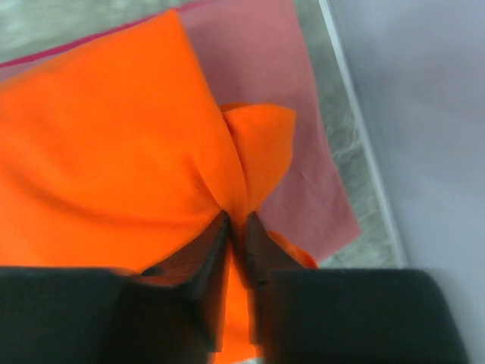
the orange fabric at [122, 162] lateral side vs the fingertips: left
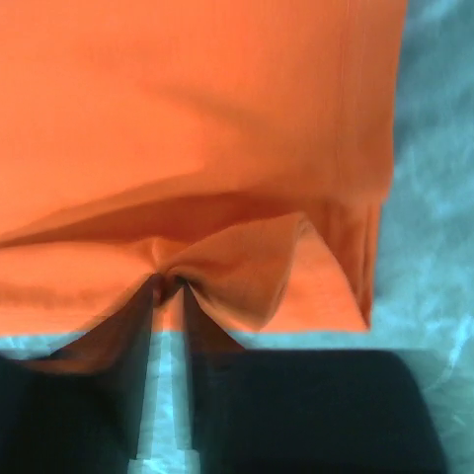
the orange fabric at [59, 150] lateral side vs the fingertips: left
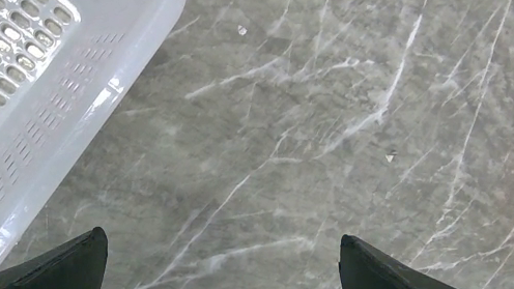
the white basket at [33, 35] lateral side vs the fingertips: left
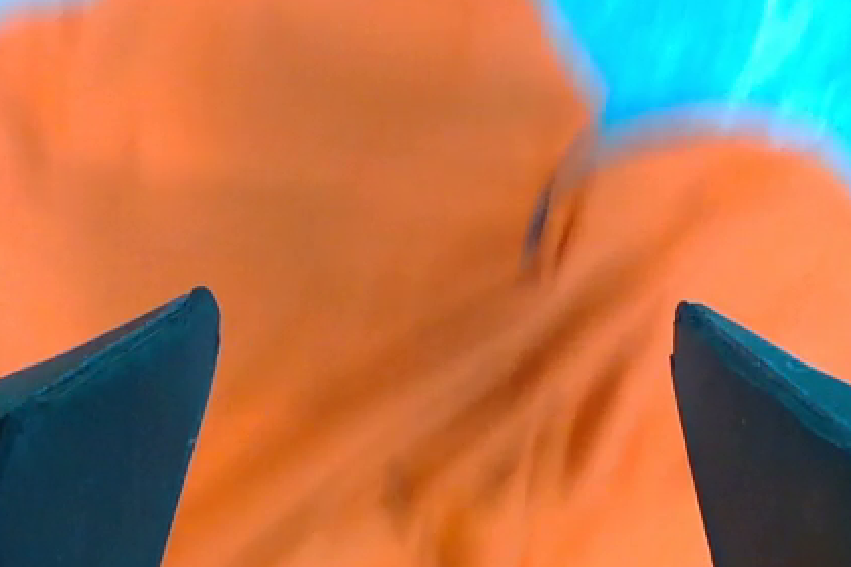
the orange fabric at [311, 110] lateral side vs the fingertips: left
